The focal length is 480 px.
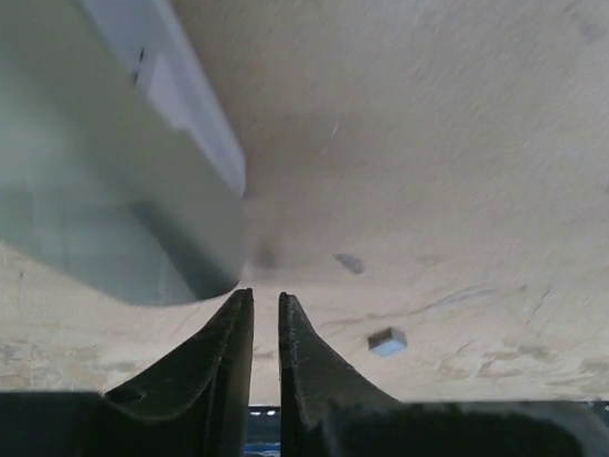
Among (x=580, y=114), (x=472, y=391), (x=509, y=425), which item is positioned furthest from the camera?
(x=472, y=391)

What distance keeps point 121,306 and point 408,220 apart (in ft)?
0.35

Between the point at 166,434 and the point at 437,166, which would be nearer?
the point at 166,434

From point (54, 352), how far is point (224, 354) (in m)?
0.14

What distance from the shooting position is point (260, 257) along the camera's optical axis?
15.2 centimetres

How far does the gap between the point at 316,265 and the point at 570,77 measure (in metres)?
0.09

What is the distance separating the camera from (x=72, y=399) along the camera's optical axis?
0.03 m

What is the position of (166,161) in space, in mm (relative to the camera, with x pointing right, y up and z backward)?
(-26, 12, -88)

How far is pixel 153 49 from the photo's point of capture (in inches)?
3.56

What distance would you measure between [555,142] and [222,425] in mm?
103

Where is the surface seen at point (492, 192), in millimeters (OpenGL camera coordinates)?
(53, 10, -134)

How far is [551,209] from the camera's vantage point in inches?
5.53

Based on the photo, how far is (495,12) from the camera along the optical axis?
92 mm

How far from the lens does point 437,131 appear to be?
0.377ft

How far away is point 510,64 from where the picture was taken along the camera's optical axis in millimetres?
102

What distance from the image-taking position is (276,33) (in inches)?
3.65

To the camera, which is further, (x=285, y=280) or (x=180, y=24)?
(x=285, y=280)

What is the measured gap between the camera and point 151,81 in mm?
93

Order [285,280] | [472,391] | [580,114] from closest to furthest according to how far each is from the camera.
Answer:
[580,114], [285,280], [472,391]

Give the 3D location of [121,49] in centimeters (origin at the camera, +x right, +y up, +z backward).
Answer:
(-3.5, 3.5, -9.0)

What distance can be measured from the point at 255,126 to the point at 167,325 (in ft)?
0.34

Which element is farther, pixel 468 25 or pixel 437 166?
pixel 437 166

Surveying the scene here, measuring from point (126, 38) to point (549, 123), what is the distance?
0.319ft
